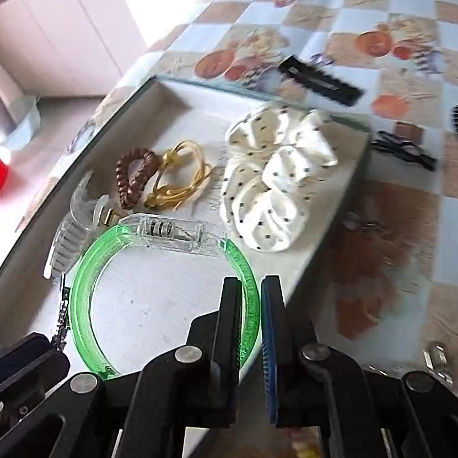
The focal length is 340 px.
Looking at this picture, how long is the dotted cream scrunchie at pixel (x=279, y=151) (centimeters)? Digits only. 9.2
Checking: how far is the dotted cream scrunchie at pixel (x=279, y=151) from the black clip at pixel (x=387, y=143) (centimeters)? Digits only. 10.2
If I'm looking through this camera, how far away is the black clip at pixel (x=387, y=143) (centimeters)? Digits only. 24.5
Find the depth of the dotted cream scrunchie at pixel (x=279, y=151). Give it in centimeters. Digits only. 19.8
